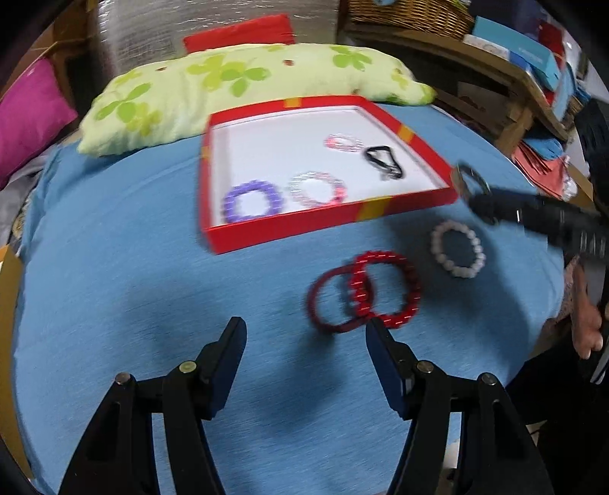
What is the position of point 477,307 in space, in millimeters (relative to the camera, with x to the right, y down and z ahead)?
(151, 40, 160)

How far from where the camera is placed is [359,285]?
0.157 metres

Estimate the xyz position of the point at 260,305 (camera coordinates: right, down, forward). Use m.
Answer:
(-0.031, 0.031, 0.160)

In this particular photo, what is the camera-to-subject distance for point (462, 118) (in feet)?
2.091

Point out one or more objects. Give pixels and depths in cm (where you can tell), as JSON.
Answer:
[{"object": "bangle", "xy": [469, 182]}, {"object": "metal clasp", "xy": [385, 162], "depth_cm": 25.5}, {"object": "blue cloth", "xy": [152, 286], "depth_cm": 16.4}, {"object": "pale green leaf-print pillow", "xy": [227, 83], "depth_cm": 30.3}, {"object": "pink-and-white beaded bracelet", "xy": [318, 188]}, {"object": "purple beaded bracelet", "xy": [252, 202]}]

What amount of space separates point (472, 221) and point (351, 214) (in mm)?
157

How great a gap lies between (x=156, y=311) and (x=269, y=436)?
4.82 inches

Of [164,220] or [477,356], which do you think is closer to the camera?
[477,356]

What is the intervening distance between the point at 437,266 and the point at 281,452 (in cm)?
18.8

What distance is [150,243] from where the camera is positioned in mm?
188

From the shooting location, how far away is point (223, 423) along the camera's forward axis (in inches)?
4.56

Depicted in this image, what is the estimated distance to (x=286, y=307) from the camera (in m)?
0.160

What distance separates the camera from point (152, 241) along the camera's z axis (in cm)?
19.0

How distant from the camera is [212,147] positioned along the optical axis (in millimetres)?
271

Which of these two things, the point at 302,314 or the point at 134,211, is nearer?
the point at 302,314

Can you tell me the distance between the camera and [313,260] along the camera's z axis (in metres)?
0.181

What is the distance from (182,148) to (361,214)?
28.8cm

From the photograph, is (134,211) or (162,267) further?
(134,211)
